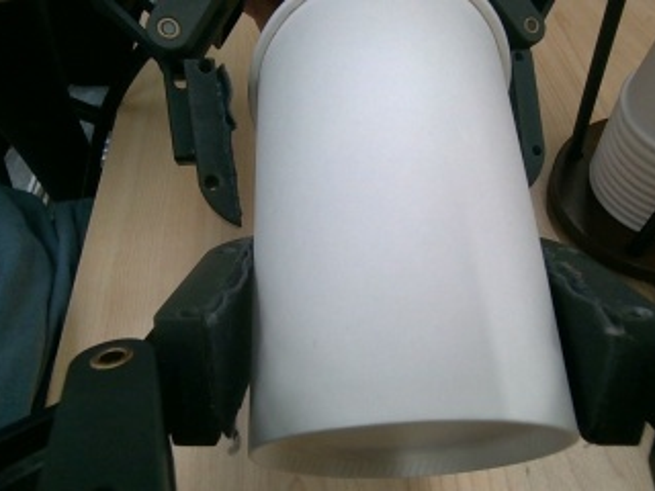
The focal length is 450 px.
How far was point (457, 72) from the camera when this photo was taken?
3.16 inches

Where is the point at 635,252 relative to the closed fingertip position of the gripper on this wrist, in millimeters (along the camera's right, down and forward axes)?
(127, -3, 85)

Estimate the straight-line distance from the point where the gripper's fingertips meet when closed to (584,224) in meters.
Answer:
0.153

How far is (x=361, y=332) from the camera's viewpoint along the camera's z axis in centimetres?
6.3

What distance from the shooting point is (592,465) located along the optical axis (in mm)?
168

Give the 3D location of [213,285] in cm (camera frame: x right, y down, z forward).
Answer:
(-1.9, 0.7, 7.5)

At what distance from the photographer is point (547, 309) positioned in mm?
72

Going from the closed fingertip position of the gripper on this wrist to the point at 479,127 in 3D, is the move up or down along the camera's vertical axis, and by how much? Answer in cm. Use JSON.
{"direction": "up", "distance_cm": 2.7}

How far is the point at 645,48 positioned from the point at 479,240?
1.058ft

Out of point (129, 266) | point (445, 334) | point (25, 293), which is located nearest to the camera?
point (445, 334)

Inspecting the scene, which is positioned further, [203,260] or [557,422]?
[203,260]

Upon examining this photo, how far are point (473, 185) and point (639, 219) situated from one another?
6.88 inches

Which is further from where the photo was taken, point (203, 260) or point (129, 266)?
point (129, 266)

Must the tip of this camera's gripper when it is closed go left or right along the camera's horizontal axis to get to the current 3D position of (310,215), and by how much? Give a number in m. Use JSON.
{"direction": "left", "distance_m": 0.018}

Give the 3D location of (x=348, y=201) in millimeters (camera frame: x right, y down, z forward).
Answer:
(4, -7, 71)

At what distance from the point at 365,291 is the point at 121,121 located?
345mm

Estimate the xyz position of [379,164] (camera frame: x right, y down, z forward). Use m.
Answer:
(0.009, -0.013, 0.072)

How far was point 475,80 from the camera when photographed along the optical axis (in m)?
0.082

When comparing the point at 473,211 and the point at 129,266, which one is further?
the point at 129,266

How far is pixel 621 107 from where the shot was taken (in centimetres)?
18.6

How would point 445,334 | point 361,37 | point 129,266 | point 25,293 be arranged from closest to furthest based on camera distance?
point 445,334
point 361,37
point 25,293
point 129,266

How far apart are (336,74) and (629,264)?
0.615ft

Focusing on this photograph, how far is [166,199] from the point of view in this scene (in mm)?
295

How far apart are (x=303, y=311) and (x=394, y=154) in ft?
0.095

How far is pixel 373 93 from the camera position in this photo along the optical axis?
7.7 centimetres

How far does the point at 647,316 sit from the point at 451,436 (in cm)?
3.5

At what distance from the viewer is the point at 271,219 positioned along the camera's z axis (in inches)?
3.16
